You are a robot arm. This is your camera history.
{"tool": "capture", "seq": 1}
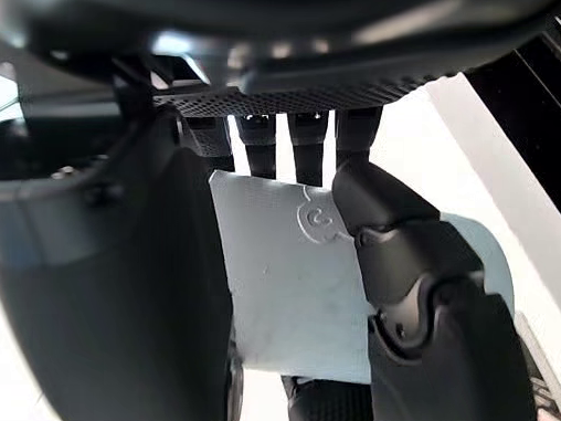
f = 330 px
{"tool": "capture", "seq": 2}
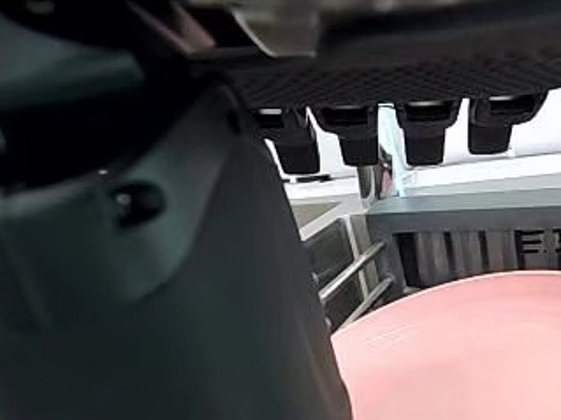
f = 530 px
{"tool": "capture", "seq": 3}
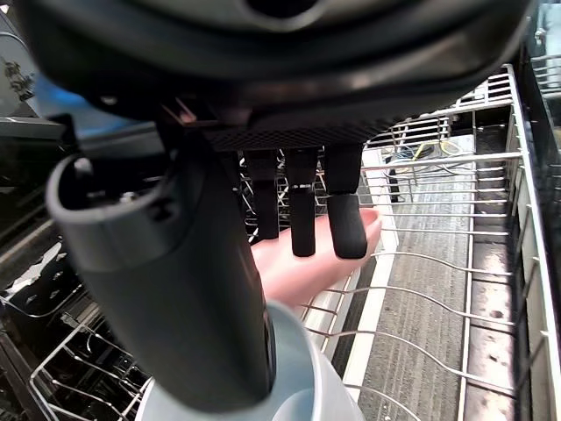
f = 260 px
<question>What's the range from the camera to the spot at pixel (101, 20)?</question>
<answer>I'd estimate 38 mm.</answer>
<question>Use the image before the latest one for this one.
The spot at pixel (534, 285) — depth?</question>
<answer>Roughly 279 mm.</answer>
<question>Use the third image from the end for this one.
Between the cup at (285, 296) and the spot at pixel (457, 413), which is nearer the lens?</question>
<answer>the spot at pixel (457, 413)</answer>
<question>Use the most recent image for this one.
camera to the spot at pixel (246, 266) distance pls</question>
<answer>Its depth is about 73 mm.</answer>
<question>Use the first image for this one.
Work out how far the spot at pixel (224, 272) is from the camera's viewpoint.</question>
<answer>Estimated at 75 mm.</answer>
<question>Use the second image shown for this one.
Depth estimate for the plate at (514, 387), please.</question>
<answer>The depth is 232 mm.</answer>
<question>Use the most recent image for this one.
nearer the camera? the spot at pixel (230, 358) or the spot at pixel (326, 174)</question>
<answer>The spot at pixel (230, 358) is closer.</answer>
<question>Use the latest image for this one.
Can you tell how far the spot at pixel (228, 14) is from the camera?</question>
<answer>Approximately 38 mm.</answer>
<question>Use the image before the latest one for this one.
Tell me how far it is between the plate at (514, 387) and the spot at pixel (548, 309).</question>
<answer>roughly 53 mm</answer>
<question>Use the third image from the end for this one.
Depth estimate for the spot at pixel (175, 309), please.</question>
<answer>Maybe 56 mm.</answer>
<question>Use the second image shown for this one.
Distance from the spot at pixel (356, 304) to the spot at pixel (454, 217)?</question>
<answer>I'd say 101 mm.</answer>
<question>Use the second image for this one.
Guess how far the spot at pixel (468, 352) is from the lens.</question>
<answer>The camera is 273 mm from the spot at pixel (468, 352).</answer>
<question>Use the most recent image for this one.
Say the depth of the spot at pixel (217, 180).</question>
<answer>The camera is 63 mm from the spot at pixel (217, 180).</answer>
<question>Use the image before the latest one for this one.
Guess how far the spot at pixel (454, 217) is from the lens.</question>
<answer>354 mm from the camera.</answer>
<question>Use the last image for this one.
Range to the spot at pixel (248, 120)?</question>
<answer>I'd say 58 mm.</answer>
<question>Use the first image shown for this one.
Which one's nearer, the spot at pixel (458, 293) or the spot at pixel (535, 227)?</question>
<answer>The spot at pixel (458, 293) is nearer.</answer>
